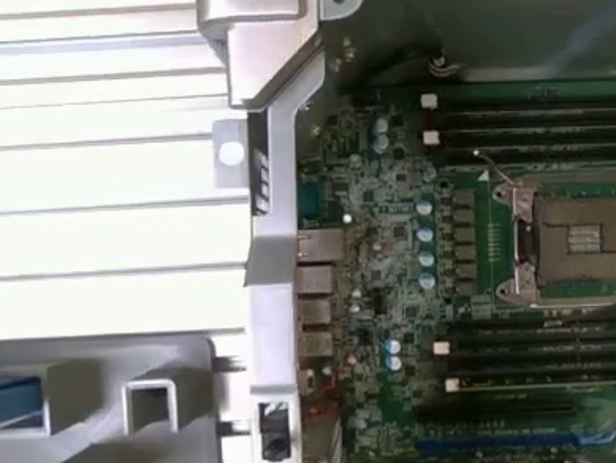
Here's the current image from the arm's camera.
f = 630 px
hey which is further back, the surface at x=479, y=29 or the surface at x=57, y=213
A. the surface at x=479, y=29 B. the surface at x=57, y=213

B. the surface at x=57, y=213

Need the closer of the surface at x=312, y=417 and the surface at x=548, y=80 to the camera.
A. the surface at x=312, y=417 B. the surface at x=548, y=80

A. the surface at x=312, y=417

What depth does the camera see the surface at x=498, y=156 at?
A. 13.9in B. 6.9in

A. 13.9in

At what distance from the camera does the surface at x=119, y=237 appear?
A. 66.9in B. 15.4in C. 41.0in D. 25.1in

B. 15.4in

